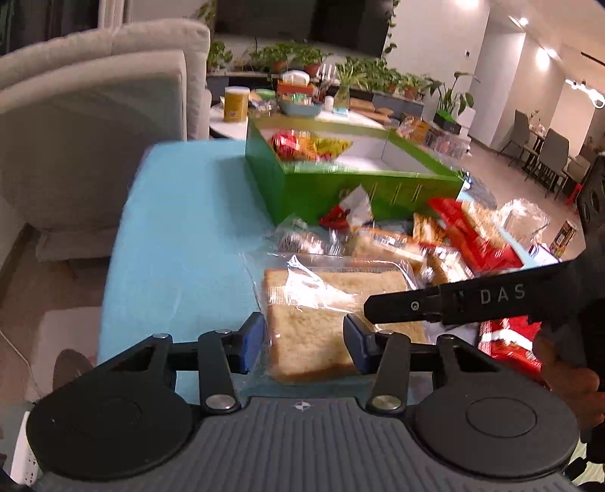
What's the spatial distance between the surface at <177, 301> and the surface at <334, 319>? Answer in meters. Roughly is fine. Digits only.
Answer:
0.13
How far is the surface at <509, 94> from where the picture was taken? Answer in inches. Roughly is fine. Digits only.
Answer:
116
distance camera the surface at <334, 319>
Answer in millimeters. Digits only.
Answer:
161
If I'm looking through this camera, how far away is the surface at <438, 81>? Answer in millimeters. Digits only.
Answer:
2499
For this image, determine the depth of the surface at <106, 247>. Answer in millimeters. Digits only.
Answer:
695
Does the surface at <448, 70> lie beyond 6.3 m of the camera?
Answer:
no
